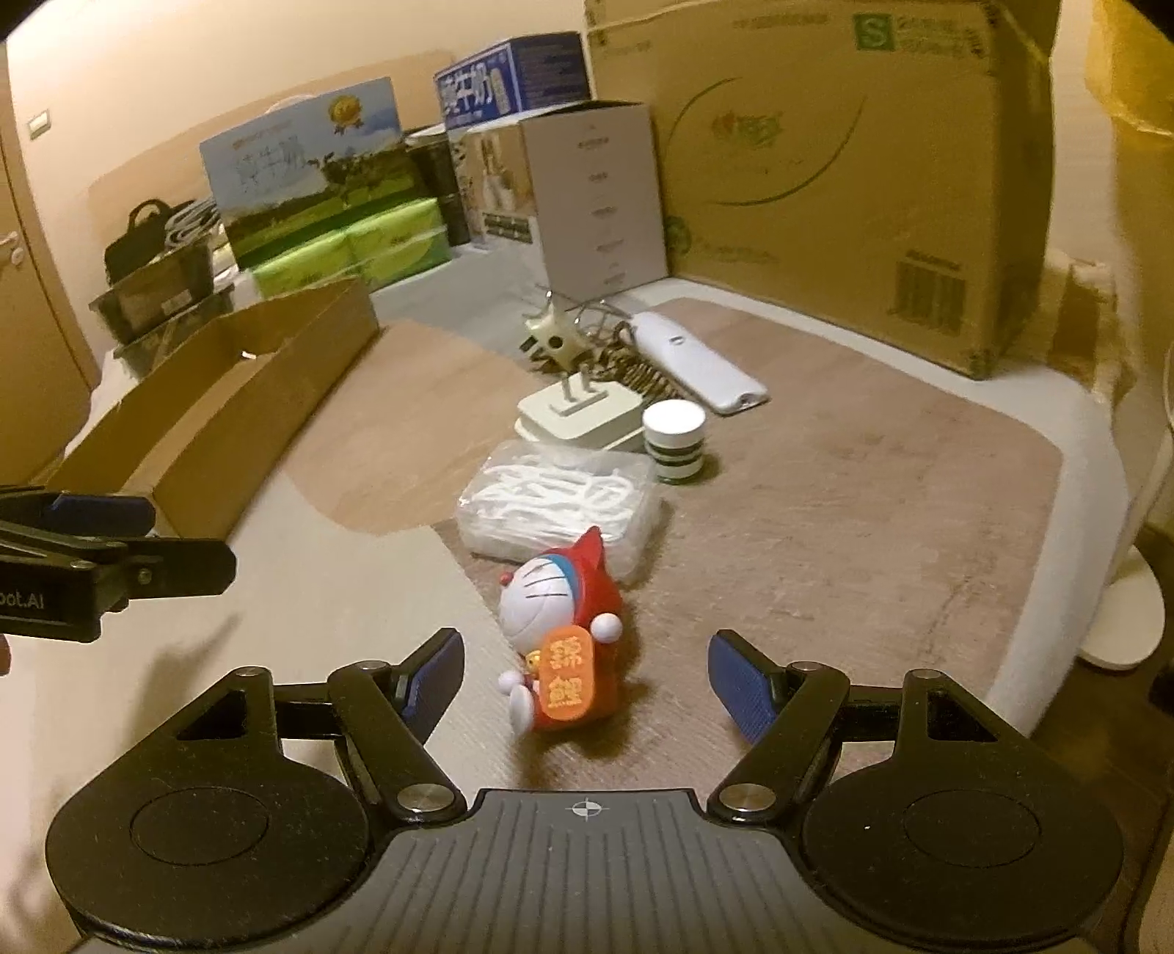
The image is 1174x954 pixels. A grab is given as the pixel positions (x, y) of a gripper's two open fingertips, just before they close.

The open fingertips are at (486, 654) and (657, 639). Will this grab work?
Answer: Yes

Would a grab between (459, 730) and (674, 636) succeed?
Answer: Yes

